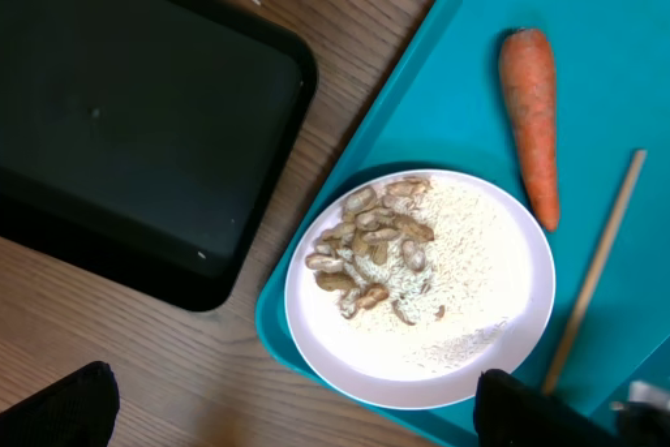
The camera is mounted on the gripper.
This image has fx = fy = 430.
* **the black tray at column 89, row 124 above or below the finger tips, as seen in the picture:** above
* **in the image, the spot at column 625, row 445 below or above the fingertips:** below
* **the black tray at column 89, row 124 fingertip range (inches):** 10.3
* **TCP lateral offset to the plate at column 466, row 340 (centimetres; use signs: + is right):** 12.8
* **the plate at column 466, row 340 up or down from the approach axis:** down
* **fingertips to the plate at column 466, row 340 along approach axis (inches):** 7.1
